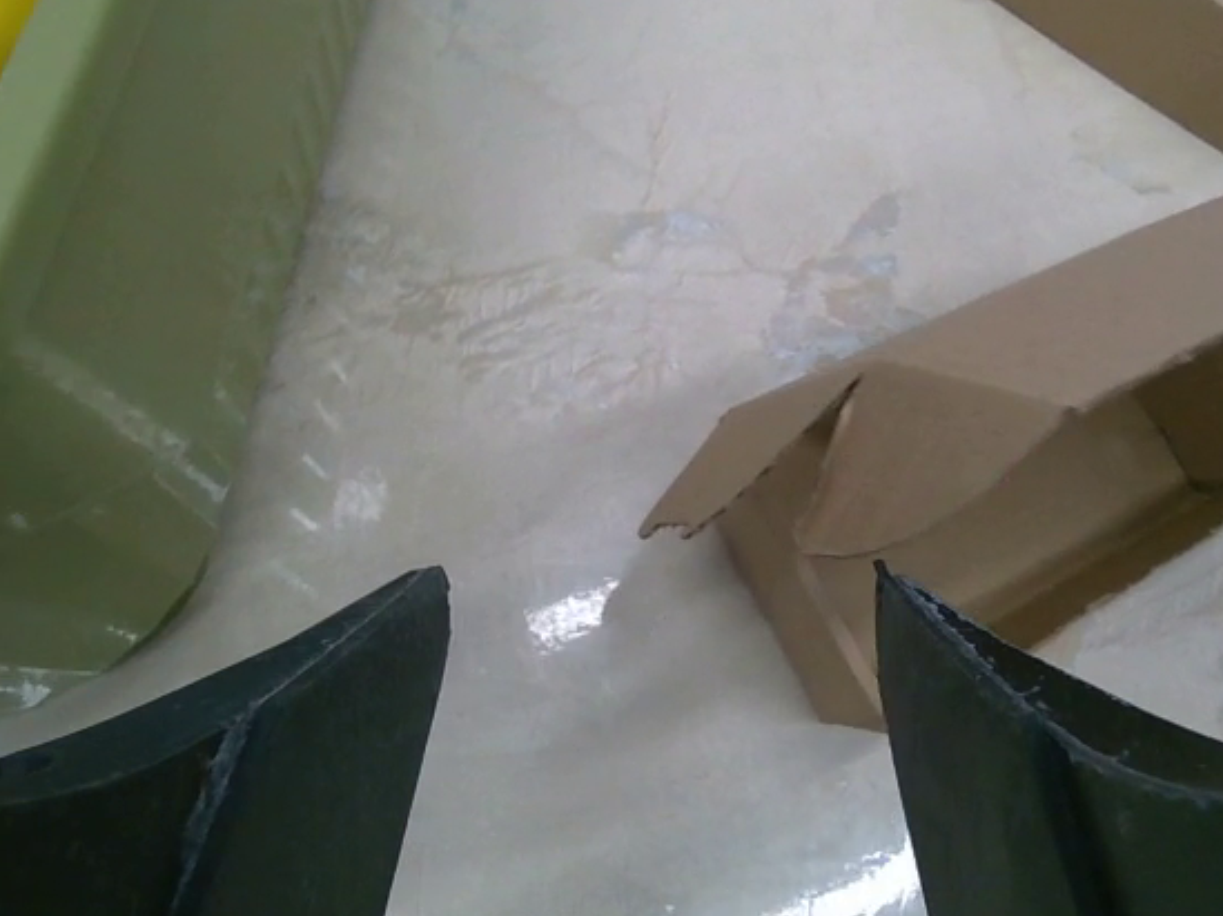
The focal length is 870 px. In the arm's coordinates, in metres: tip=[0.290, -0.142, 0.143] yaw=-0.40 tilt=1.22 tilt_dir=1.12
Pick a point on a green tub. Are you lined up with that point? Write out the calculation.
Green tub: pixel (154, 125)
Going straight down, the gripper lands at: (610, 682)
Gap right in the picture: about -0.095 m
Gap up in the picture: about 0.080 m
Picture right, in the arm's axes = (cos(yaw), sin(yaw)) = (cos(-0.40), sin(-0.40)) = (0.921, -0.389)
Picture up, in the arm's axes = (-sin(yaw), cos(yaw)) = (0.389, 0.921)
Move = gap right * picture right + gap up * picture up = -0.095 * (0.921, -0.389) + 0.080 * (0.389, 0.921) = (-0.056, 0.111) m
Goal = tip + move = (0.290, -0.142) + (-0.056, 0.111) = (0.234, -0.031) m
Length of the move = sqrt((-0.056)^2 + 0.111^2) = 0.124 m
Lined up (within 0.02 m)? 0.124 >= 0.02, so no
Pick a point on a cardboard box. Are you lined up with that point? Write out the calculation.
Cardboard box: pixel (854, 466)
Going straight down, the gripper lands at: (610, 682)
Gap right in the picture: about 0.035 m
Gap up in the picture: about 0.025 m
Picture right, in the arm's axes = (cos(yaw), sin(yaw)) = (cos(-0.40), sin(-0.40)) = (0.921, -0.389)
Picture up, in the arm's axes = (-sin(yaw), cos(yaw)) = (0.389, 0.921)
Move = gap right * picture right + gap up * picture up = 0.035 * (0.921, -0.389) + 0.025 * (0.389, 0.921) = (0.042, 0.009) m
Goal = tip + move = (0.290, -0.142) + (0.042, 0.009) = (0.332, -0.133) m
Length of the move = sqrt(0.042^2 + 0.009^2) = 0.043 m
Lined up (within 0.02 m)? 0.043 >= 0.02, so no
